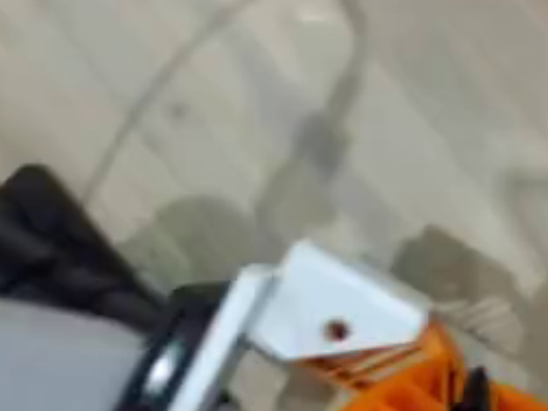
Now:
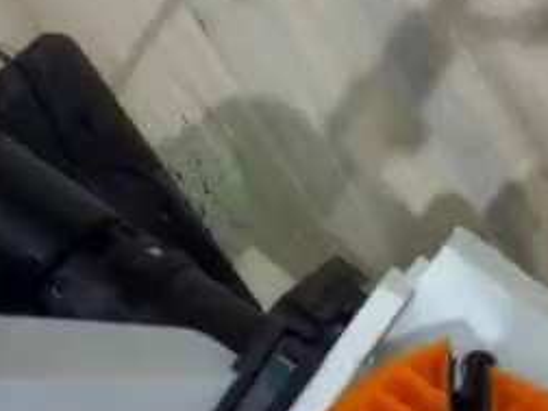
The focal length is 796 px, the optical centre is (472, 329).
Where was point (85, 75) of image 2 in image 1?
[57, 192]
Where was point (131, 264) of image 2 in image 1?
[68, 288]
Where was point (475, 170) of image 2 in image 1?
[378, 233]
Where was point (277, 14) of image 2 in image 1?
[208, 128]
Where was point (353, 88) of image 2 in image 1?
[273, 179]
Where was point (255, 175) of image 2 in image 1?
[200, 259]
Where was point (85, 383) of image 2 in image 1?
[18, 342]
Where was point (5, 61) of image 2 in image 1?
out of view
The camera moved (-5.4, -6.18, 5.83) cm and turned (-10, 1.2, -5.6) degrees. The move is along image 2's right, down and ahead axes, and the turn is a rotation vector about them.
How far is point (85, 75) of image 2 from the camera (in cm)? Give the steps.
Match in image 1: (57, 192)
Lens distortion: small
Without the rotation = (57, 192) rotated by (10, -1.2, 5.6) degrees = (37, -4)
Shift in y = -4 - 75 = -79 px
Pixels from centre = -4 - 329 = -333 px
Depth = (focal length × move down - pixels from centre × move ahead) / shift = (796 × (-6.18) - (-333) × 5.83) / (-79) = (-4919.28 - (-1941.39)) / (-79) = -2977.89 / (-79) = 37.7 cm
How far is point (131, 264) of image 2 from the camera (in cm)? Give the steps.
Match in image 1: (68, 288)
Lens distortion: small
Without the rotation = (68, 288) rotated by (10, -1.2, 5.6) degrees = (48, 103)
Shift in y = 103 - 264 = -161 px
Pixels from centre = 103 - 329 = -226 px
Depth = (focal length × move down - pixels from centre × move ahead) / shift = (796 × (-6.18) - (-226) × 5.83) / (-161) = (-4919.28 - (-1317.58)) / (-161) = -3601.7 / (-161) = 22.4 cm
